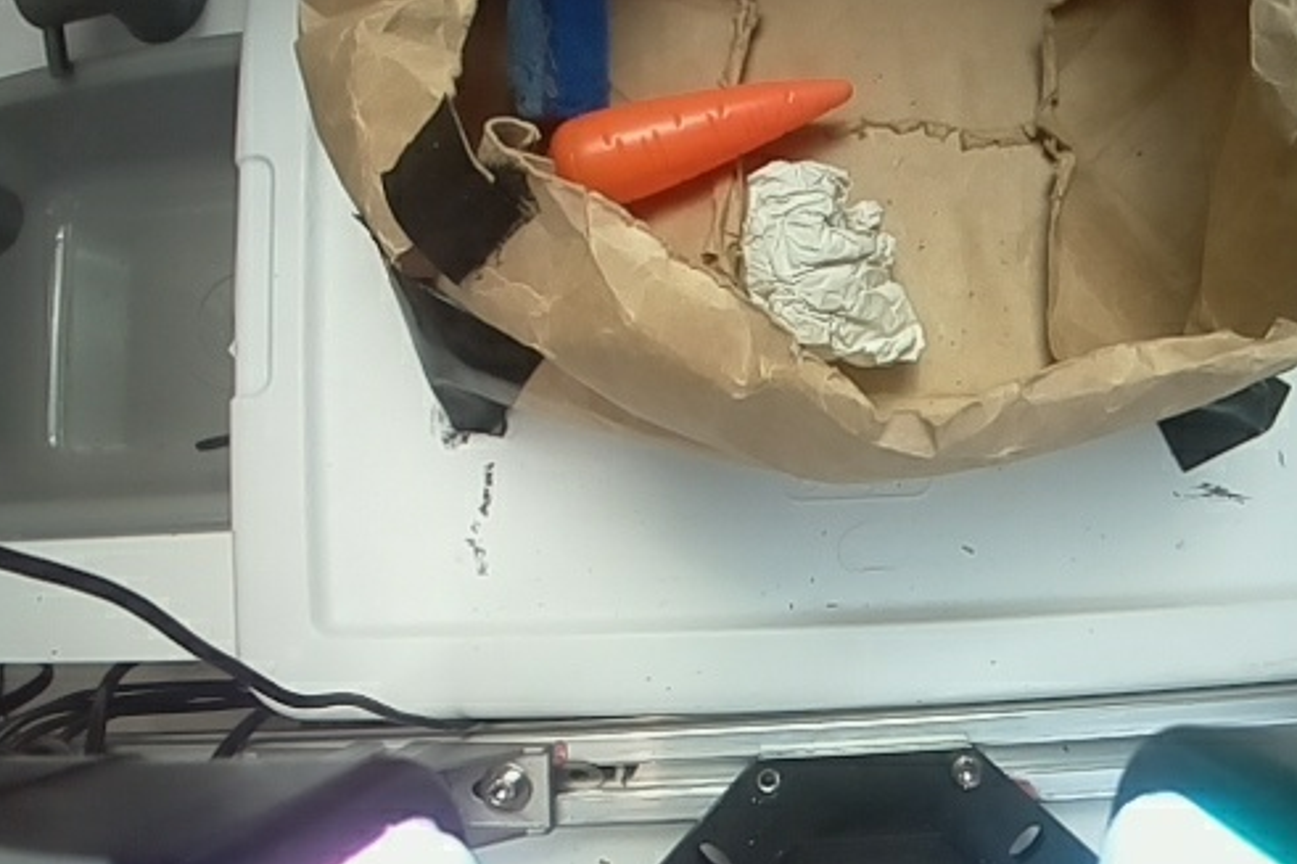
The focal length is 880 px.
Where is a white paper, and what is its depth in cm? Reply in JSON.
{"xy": [830, 260], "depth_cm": 23.7}
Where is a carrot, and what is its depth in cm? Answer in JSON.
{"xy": [698, 130], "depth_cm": 26.1}
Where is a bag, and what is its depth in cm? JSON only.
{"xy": [1015, 402], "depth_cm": 15.2}
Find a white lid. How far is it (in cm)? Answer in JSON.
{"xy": [857, 569], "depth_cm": 27.6}
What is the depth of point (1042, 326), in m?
0.28
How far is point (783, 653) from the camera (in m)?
0.27
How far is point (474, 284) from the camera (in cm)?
17.7
